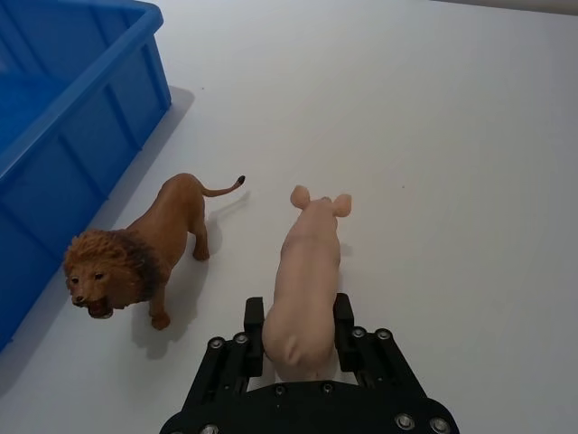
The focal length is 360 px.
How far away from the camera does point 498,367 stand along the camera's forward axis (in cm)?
17.2

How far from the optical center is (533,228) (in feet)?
0.724

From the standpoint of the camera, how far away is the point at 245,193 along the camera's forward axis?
23.6 cm

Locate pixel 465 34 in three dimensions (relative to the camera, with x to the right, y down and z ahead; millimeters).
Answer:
(182, -186, 359)

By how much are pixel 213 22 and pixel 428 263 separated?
32.6 centimetres

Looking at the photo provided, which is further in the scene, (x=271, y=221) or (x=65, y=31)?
(x=65, y=31)

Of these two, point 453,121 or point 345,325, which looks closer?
point 345,325

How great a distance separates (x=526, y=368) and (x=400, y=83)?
23.5 cm

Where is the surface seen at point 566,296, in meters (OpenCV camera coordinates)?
(0.155, 0.043, 0.195)

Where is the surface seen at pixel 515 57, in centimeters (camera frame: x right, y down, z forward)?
(21.7, -15.2, 33.5)

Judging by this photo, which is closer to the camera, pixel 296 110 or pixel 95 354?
pixel 95 354

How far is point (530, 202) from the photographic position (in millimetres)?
233

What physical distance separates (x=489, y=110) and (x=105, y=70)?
11.09 inches

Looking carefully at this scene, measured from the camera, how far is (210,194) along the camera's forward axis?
0.688ft

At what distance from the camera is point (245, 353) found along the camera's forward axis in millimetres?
139

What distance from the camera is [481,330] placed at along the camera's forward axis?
18.3cm

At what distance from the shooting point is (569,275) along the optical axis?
0.202 meters

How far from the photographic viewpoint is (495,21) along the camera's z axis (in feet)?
1.234

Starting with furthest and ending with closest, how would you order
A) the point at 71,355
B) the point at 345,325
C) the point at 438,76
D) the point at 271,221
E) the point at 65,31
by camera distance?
the point at 438,76 → the point at 65,31 → the point at 271,221 → the point at 71,355 → the point at 345,325

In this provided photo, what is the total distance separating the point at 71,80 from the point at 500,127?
13.92 inches

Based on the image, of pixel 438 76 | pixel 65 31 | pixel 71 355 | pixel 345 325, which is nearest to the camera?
pixel 345 325

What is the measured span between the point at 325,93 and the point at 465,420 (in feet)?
0.809

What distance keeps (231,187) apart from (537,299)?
18.5cm
